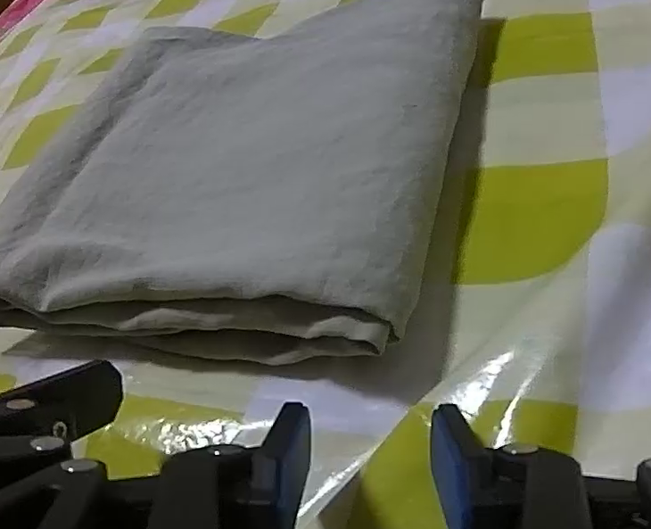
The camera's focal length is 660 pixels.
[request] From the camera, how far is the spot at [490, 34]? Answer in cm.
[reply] About 31.3 cm.
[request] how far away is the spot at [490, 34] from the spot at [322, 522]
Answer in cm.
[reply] Just about 24.8 cm.
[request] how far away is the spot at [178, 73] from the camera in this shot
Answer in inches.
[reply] It's roughly 13.1 in from the lens.
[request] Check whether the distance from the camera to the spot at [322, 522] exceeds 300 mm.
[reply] No
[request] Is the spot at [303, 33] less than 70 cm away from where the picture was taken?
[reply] Yes
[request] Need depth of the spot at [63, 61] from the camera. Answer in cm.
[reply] About 55.5 cm.
